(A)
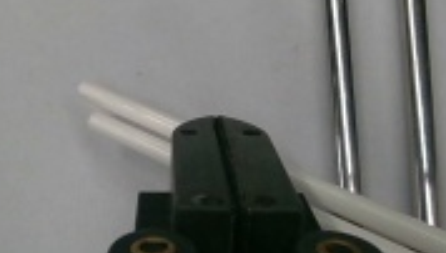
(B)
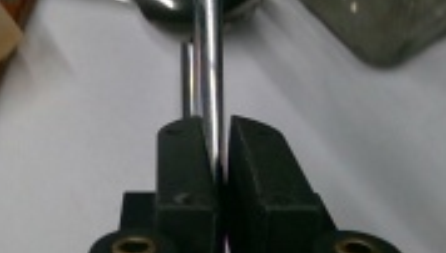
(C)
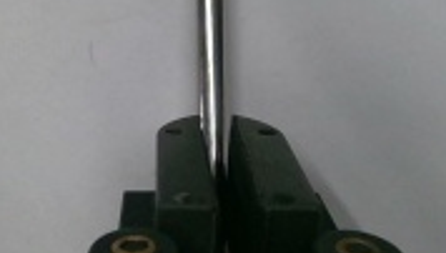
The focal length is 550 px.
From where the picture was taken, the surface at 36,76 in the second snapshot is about 8 inches away.
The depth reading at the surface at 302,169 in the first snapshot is 5 inches.
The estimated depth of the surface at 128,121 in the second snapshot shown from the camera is 8 inches.
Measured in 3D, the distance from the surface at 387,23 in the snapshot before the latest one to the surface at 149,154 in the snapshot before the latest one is 4 inches.
